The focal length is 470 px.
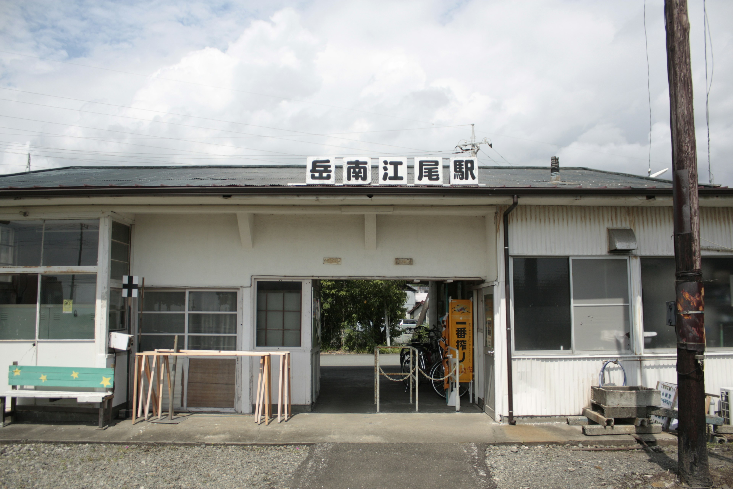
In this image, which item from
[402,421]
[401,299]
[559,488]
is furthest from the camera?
[401,299]

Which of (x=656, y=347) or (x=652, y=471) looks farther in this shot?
(x=656, y=347)

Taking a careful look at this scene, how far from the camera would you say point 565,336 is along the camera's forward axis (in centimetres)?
741

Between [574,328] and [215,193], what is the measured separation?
233 inches

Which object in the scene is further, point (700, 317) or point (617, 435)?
point (617, 435)

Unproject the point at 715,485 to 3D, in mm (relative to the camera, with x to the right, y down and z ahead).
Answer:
(3669, 2538, 4922)

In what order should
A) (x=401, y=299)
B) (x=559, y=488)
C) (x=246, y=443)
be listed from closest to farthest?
1. (x=559, y=488)
2. (x=246, y=443)
3. (x=401, y=299)

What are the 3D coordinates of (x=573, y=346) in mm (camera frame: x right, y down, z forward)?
(3248, 1598, 7352)

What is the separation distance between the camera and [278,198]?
6.98m

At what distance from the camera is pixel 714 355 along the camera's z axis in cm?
746

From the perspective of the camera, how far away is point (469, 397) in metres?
9.24

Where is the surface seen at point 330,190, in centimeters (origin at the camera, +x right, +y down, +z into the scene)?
(-53, -79, 677)

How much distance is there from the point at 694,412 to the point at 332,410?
531 centimetres

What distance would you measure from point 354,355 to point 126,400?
1201cm

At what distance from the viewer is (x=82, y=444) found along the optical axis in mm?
6398

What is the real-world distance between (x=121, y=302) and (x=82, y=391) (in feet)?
4.83

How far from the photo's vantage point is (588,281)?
24.8 ft

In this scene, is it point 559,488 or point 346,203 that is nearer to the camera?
point 559,488

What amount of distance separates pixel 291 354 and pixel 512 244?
413cm

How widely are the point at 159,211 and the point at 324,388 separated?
207 inches

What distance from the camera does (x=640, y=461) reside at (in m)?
5.68

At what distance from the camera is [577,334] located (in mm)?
7422

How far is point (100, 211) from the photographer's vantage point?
24.1 feet
